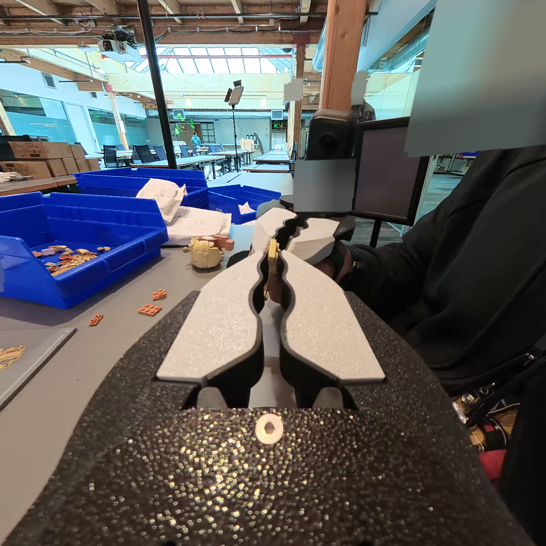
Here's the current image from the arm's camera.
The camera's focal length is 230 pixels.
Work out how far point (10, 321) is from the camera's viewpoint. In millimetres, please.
About 278 millimetres.
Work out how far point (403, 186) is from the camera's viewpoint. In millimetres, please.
About 734 millimetres.
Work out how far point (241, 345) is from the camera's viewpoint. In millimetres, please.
About 72 millimetres.
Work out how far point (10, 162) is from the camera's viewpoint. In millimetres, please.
About 1874 millimetres.
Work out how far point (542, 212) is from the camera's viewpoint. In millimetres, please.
About 189 millimetres.
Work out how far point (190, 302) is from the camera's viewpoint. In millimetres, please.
About 89 millimetres.
